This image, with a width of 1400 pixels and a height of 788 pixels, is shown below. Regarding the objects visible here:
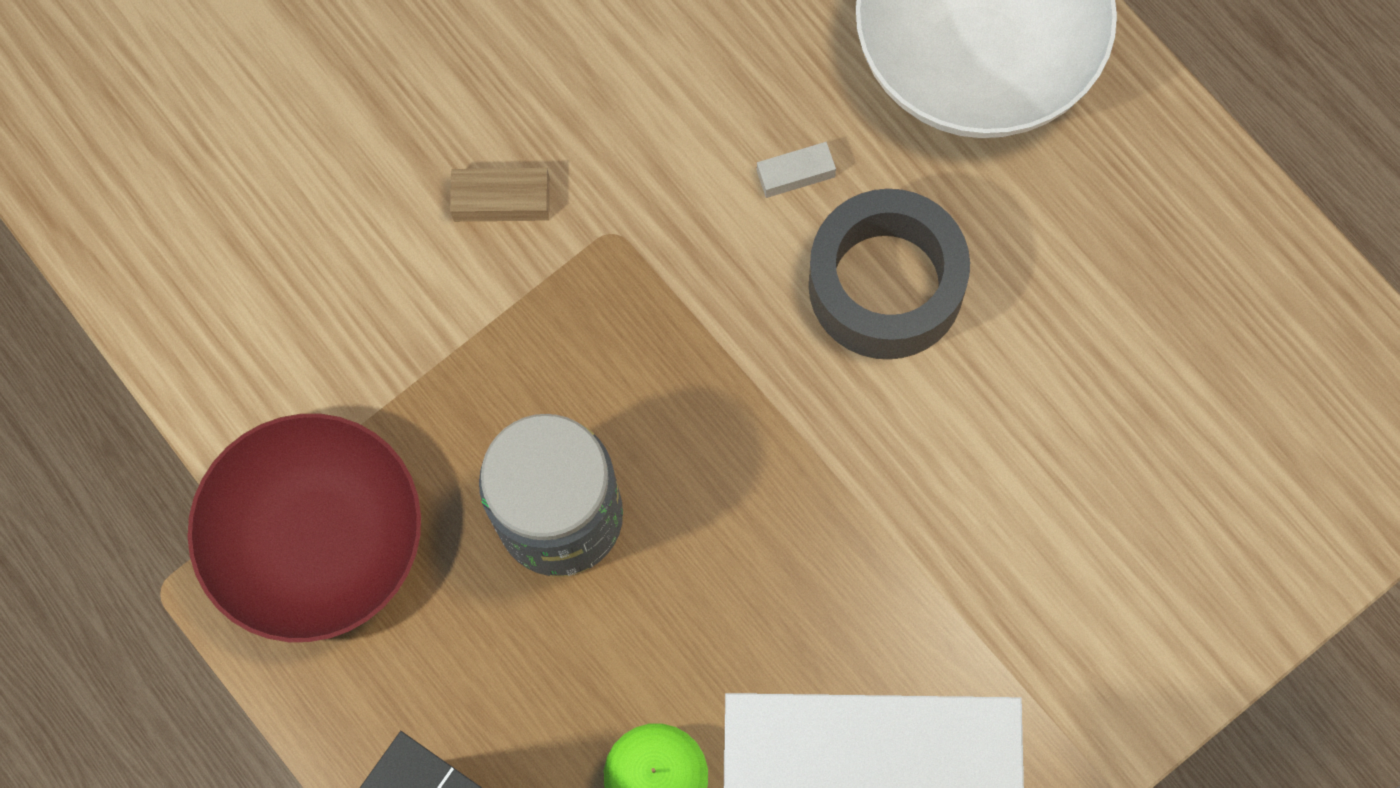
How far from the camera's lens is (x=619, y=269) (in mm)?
1543

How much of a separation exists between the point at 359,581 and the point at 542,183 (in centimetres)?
31.5

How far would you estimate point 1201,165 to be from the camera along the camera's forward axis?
155.4 cm

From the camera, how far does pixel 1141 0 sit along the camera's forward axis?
2.596 metres

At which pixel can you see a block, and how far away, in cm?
[796,169], 154.3 cm

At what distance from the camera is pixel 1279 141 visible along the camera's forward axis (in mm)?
2540

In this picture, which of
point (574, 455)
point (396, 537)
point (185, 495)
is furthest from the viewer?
point (185, 495)

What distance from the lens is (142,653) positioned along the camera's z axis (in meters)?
2.404

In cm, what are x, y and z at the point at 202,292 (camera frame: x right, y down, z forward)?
(-36.3, -7.4, 154.6)

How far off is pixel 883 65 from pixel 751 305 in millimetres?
202

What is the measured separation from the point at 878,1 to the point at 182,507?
122.7 cm

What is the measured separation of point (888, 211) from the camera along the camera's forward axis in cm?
149.9

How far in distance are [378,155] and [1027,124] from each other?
0.476 metres

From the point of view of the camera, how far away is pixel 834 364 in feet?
4.984

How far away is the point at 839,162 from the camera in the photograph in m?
1.562

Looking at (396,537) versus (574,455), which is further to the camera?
(396,537)

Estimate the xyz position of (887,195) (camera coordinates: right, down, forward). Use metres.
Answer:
(0.133, -0.141, 1.502)

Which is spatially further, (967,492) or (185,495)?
(185,495)
